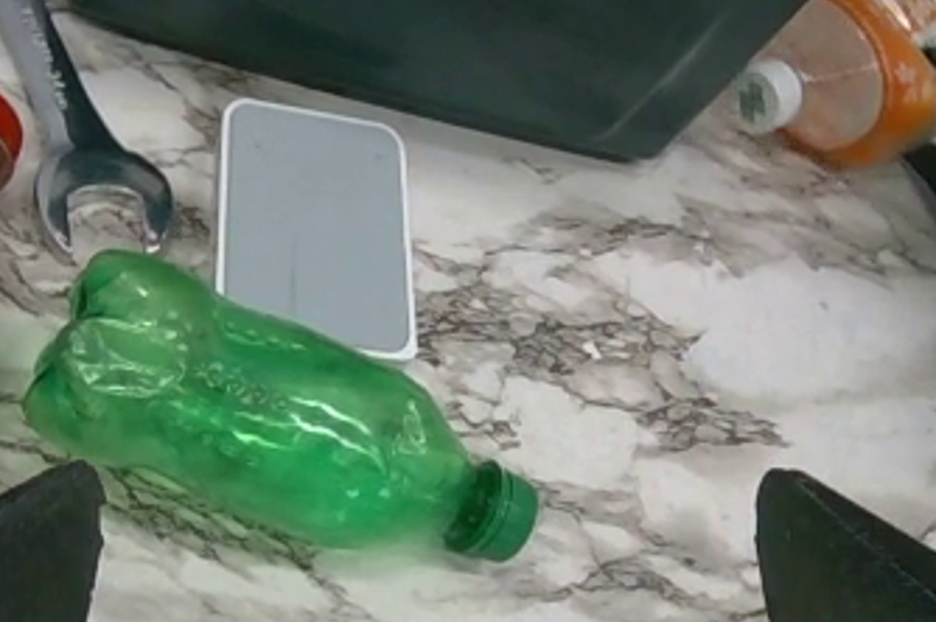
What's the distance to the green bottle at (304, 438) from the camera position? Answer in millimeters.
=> 317 millimeters
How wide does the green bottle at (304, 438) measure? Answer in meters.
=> 0.059 meters
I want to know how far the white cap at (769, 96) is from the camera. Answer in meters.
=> 0.494 meters
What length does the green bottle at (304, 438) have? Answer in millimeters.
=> 155 millimeters
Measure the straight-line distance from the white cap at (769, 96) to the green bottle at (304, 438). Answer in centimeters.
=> 29.0 centimeters
